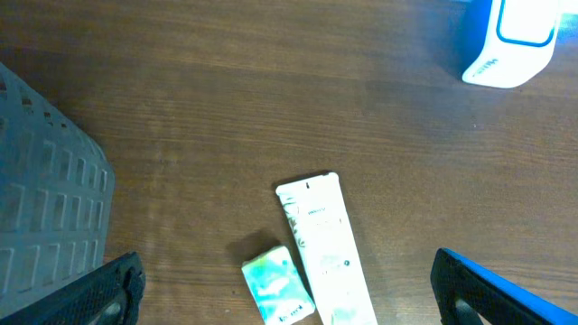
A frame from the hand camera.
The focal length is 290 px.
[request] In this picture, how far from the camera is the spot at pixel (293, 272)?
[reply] 12.1 inches
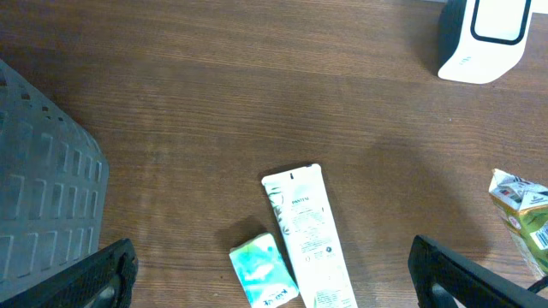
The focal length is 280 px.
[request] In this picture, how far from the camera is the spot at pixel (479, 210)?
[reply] 14.8 inches
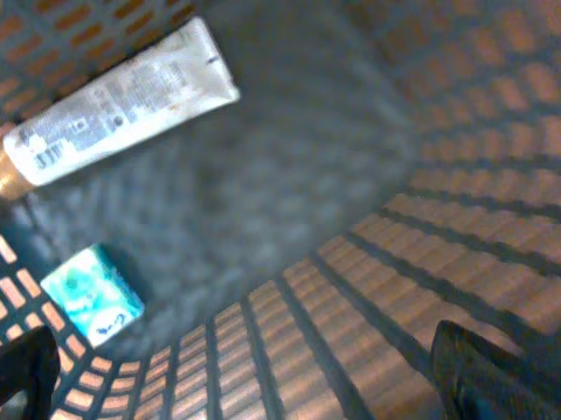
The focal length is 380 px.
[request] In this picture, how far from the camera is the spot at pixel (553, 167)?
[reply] 9.7 inches
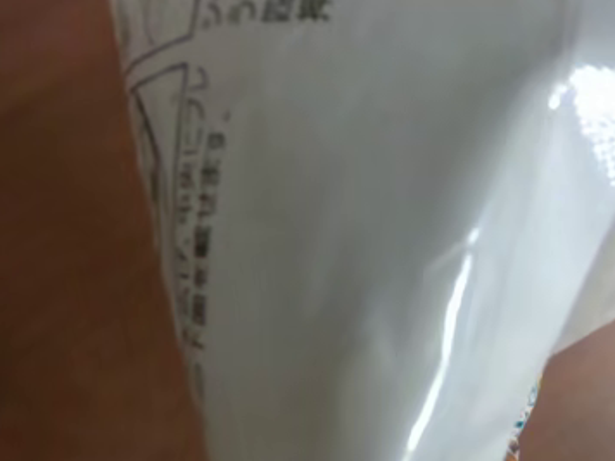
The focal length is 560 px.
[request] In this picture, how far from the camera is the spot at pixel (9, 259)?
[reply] 15.3 inches
